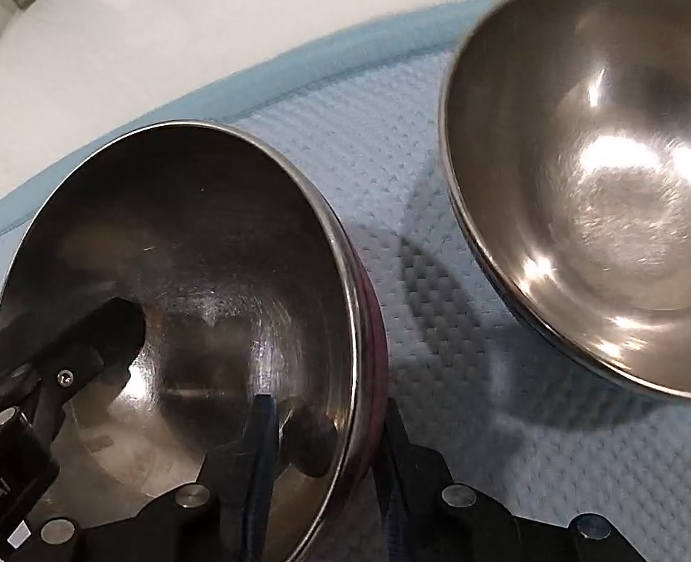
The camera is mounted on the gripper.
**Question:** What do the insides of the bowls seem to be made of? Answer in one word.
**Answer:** Metal

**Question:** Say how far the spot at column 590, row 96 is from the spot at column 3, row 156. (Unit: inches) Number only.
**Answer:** 17.7

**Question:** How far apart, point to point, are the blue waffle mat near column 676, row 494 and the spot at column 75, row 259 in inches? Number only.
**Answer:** 8.1

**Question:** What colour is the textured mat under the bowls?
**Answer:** The mat is light blue.

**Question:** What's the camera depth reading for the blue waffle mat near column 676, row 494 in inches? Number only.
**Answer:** 3.9

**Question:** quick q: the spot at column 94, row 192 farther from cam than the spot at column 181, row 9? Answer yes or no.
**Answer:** No.

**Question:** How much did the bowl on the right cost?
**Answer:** Can't tell from the photo.

